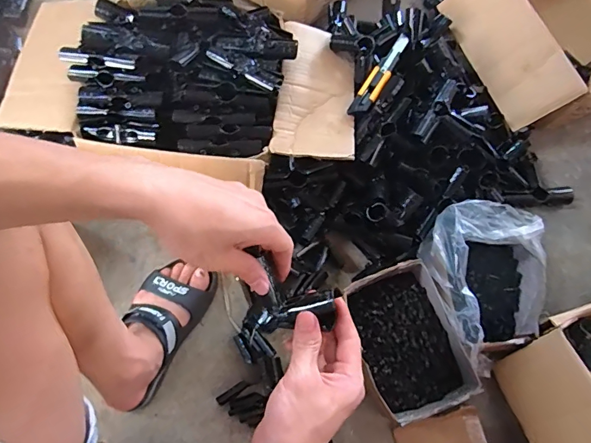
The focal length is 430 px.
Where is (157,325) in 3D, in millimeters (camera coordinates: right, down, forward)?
(-204, 154, 634)

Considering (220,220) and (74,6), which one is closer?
(220,220)

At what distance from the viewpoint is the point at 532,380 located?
0.642 metres

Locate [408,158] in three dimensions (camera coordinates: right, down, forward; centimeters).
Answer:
(19.0, -10.7, 72.2)

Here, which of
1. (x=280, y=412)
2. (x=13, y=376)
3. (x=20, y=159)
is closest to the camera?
(x=20, y=159)

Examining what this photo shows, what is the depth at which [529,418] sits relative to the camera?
25.27 inches

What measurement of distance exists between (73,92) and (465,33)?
725 mm

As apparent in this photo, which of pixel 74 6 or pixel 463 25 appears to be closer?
pixel 74 6

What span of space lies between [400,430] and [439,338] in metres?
0.161

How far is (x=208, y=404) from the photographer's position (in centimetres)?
66.9

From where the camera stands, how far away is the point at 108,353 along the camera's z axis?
1.767 feet

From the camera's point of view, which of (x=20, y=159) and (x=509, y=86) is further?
(x=509, y=86)

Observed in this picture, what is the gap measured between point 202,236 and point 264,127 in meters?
0.406

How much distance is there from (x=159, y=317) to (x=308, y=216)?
11.44 inches

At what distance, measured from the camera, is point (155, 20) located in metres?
0.704

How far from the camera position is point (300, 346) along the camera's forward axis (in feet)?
1.192

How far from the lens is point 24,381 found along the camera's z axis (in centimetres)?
40.1

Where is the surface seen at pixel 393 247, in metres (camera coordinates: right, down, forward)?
(0.165, 0.044, 0.718)

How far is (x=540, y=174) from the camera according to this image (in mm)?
848

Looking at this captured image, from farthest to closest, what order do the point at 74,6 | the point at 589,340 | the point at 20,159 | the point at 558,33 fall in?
the point at 558,33 → the point at 74,6 → the point at 589,340 → the point at 20,159

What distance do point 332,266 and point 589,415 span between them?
0.415 metres

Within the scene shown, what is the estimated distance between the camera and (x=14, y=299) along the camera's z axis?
0.383 meters

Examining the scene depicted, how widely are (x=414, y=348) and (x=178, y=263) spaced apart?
40.6 cm
